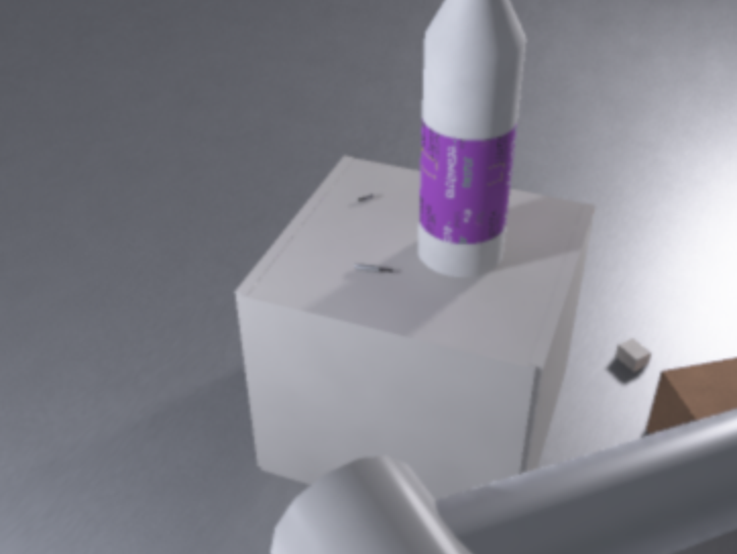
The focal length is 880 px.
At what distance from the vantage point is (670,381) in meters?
0.977

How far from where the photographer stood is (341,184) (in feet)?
3.307

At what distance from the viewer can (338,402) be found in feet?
2.921

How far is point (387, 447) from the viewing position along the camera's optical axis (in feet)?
2.966

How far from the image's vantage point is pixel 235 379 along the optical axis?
1.125 m

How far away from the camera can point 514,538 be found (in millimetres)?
298

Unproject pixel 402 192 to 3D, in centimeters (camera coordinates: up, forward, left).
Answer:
(9.6, 99.4, -3.8)

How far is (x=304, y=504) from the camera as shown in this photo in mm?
299

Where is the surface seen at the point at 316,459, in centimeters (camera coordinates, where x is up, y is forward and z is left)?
(-19.9, 96.0, 5.7)

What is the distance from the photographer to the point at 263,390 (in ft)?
3.028

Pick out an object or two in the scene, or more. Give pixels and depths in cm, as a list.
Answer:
- bottle [469,119]: 76.3 cm
